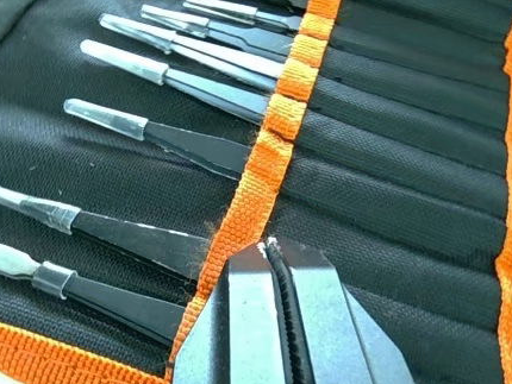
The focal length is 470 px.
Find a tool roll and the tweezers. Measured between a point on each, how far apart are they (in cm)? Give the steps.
Tool roll: at (393, 156), depth: about 12.6 cm
Tweezers: at (248, 105), depth: about 13.0 cm
Offset across the image: about 4.2 cm
Depth offset = 13.0 - 12.6 = 0.4 cm
Straight-line distance = sqrt(offset across the image^2 + depth offset^2) = sqrt(4.2^2 + 0.4^2) = 4.2 cm
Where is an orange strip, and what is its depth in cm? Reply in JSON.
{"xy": [81, 376], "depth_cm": 9.5}
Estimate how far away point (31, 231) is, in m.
0.111
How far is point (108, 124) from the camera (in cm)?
12.6
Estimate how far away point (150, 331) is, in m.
0.101
